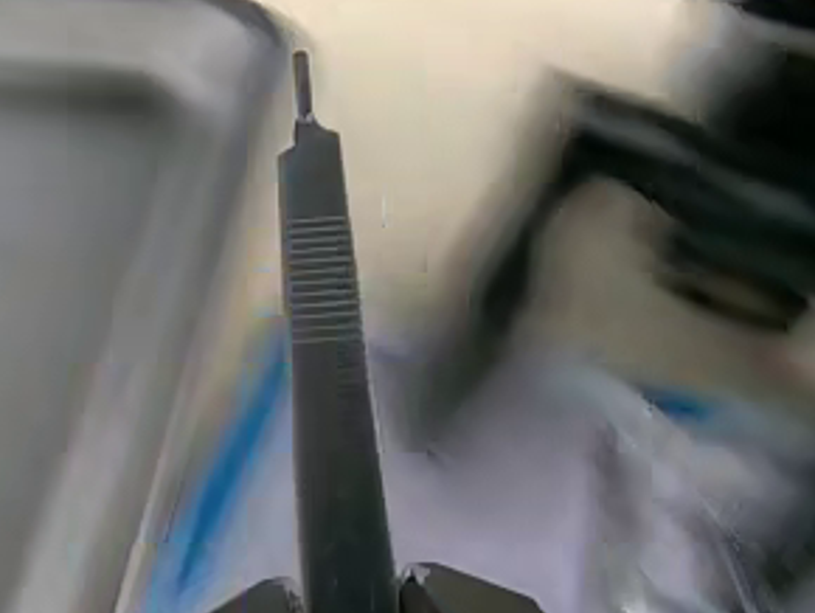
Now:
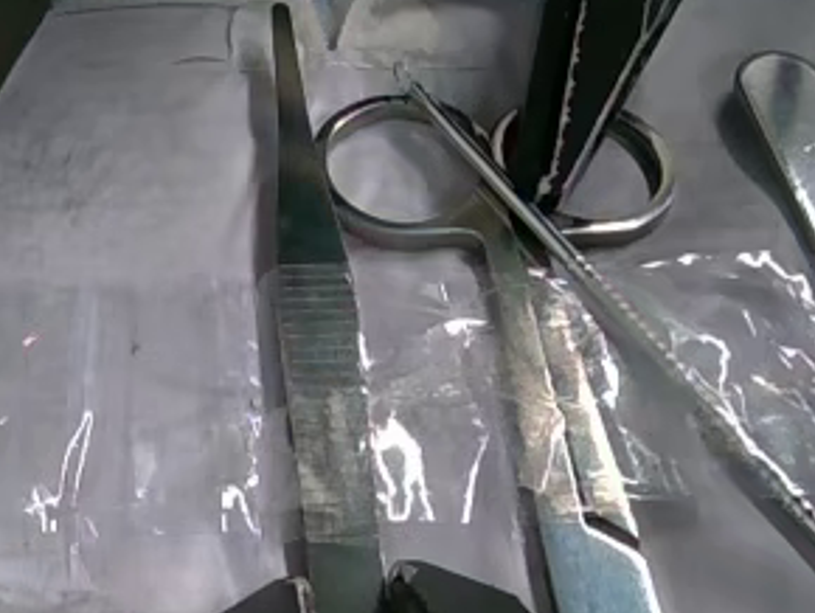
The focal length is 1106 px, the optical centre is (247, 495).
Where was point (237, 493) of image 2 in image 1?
out of view
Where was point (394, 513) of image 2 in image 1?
out of view
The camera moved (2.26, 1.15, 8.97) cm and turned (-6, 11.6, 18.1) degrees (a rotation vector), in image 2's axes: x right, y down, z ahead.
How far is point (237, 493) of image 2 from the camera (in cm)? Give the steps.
Match in image 1: out of view, so can't triangulate
Depth by eye ≈ 10.9 cm
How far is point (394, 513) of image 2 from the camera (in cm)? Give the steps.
Match in image 1: out of view, so can't triangulate
Depth by eye ≈ 10.8 cm
